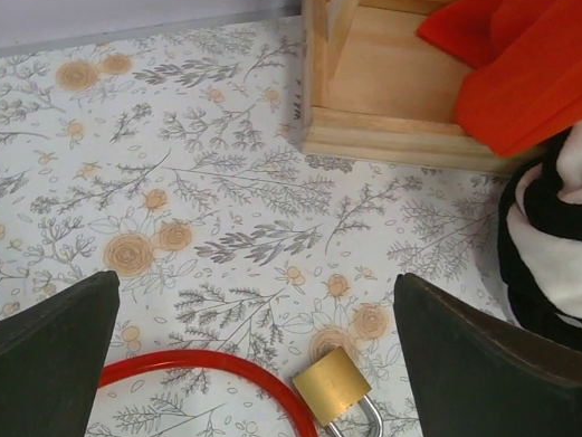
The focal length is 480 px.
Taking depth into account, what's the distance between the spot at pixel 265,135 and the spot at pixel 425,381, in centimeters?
It comes to 36.9 cm.
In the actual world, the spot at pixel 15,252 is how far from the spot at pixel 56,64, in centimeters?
It comes to 20.5 cm.
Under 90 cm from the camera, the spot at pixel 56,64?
Yes
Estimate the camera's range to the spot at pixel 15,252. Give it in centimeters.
Its depth is about 37.1 cm.
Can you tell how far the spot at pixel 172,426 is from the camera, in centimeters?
That's 33.4 cm.
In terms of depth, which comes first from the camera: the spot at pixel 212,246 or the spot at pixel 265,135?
The spot at pixel 212,246 is in front.
